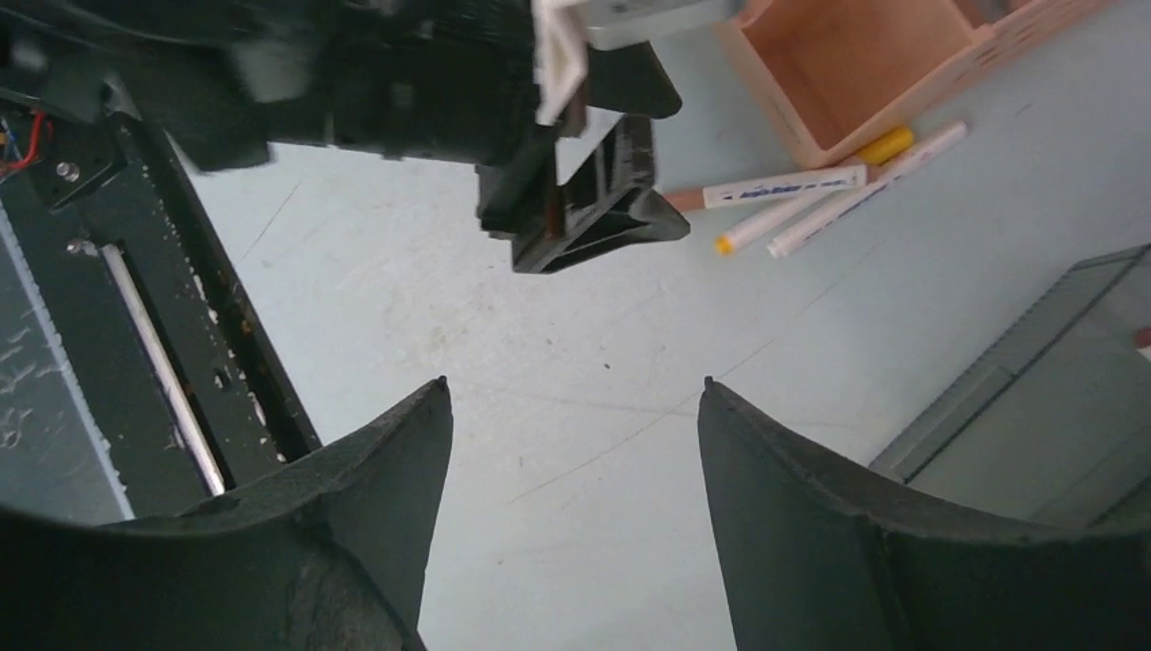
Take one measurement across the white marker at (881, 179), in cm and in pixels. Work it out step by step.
True size ≈ 12.8 cm
Edges: (771, 253), (965, 124)
Size in the image = √((965 - 771)² + (253 - 124)²) = 233 px
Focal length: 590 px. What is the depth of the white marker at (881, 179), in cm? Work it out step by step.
Distance from the camera = focal length × true size / size in the image = 590 × 12.8 / 233 = 32.4 cm
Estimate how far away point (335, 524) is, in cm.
7.6
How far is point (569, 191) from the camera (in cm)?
20.4
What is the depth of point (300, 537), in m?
0.067
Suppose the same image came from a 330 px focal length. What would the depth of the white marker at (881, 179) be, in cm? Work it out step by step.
Distance from the camera = focal length × true size / size in the image = 330 × 12.8 / 233 = 18.1 cm
